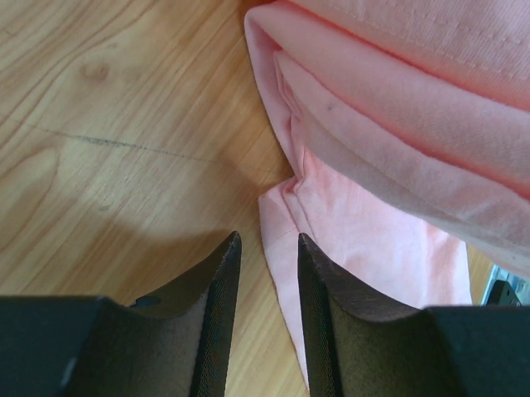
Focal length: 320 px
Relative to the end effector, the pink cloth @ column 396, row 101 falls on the right.
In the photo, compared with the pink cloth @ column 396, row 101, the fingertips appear lower.
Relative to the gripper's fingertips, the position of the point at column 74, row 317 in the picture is lower.
